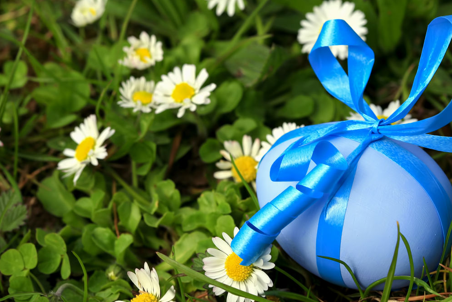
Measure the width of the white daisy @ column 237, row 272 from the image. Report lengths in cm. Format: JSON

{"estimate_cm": 2.1}

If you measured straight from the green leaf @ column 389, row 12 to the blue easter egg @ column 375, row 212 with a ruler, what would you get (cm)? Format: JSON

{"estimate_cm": 10.9}

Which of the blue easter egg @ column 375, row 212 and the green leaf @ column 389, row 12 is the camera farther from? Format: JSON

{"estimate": "green leaf"}

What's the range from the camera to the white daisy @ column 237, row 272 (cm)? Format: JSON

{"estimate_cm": 21.9}

